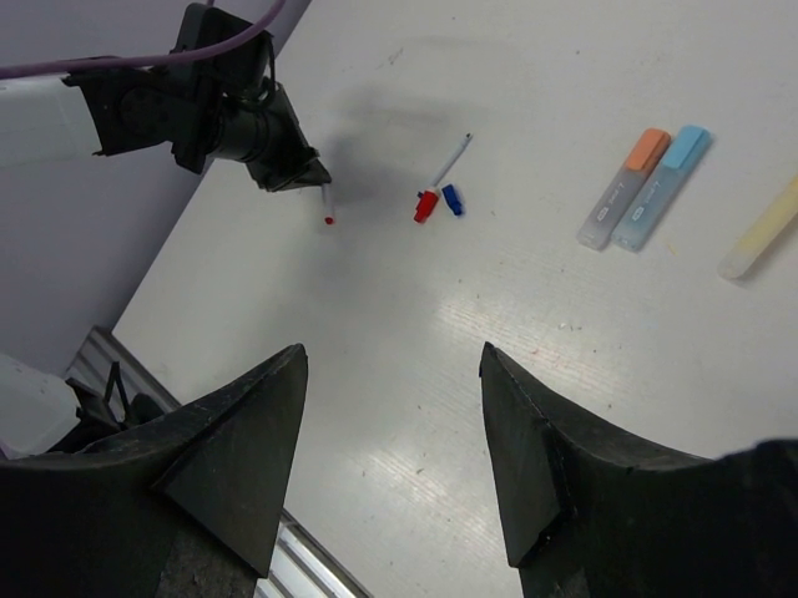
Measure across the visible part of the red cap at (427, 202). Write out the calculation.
True size ~ 3.7 cm
Opposite edges: (418, 222), (433, 191)
Size in the image = sqrt((433 - 418)**2 + (222 - 191)**2) = 34 px
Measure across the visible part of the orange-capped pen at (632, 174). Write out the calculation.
True size ~ 11.6 cm
Opposite edges: (587, 245), (661, 131)
Size in the image = sqrt((661 - 587)**2 + (245 - 131)**2) = 136 px
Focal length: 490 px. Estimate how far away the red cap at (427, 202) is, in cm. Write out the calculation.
Depth = focal length * true size / size in the image = 490 * 3.7 / 34 = 53.3 cm
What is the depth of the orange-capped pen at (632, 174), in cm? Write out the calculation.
Depth = focal length * true size / size in the image = 490 * 11.6 / 136 = 41.8 cm
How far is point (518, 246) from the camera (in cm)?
46.3
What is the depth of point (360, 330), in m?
0.52
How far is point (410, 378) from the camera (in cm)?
47.0
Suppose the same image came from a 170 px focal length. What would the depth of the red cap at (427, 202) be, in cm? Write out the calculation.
Depth = focal length * true size / size in the image = 170 * 3.7 / 34 = 18.5 cm
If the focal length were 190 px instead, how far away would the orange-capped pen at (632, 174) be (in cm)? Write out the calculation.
Depth = focal length * true size / size in the image = 190 * 11.6 / 136 = 16.2 cm
